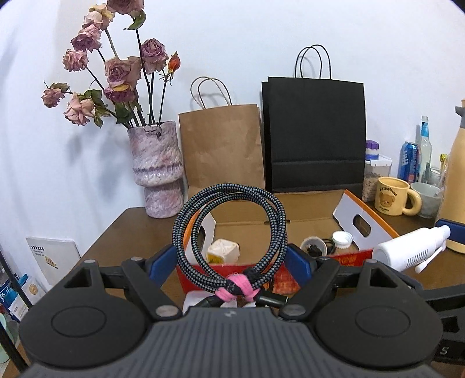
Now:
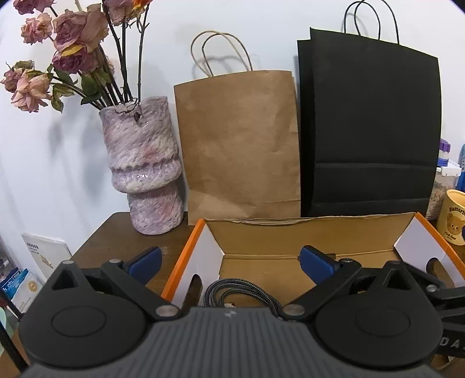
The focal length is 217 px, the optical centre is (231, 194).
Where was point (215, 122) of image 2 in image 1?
[207, 139]
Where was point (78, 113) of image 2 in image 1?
[98, 129]
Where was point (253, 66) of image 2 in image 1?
[232, 101]
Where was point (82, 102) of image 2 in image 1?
[117, 122]
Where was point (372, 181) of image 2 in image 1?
[313, 172]
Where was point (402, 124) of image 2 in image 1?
[332, 133]
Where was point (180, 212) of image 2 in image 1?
[182, 202]
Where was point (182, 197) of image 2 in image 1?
[182, 192]
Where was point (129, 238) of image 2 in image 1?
[145, 221]
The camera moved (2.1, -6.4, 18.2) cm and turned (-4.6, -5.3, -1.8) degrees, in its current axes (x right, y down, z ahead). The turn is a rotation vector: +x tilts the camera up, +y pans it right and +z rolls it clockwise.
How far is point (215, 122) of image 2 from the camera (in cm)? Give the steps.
In image 1: (207, 139)
Lens distortion: small
Corrected for the turn = (207, 139) rotated by (4.6, 5.3, 1.8) degrees = (229, 120)
Parallax in x = 229 - 215 = 14 px
Pixels from centre = 229 - 231 = -2 px
Depth = (focal length × move right - pixels from centre × move ahead) / parallax = (217 × 2.1 - (-2) × 18.2) / 14 = (455.7 - (-36.4)) / 14 = 492.1 / 14 = 35.1 cm
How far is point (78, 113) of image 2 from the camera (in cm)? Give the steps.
In image 1: (98, 129)
Lens distortion: too large to triangulate
Depth by eye ≈ 42.3 cm
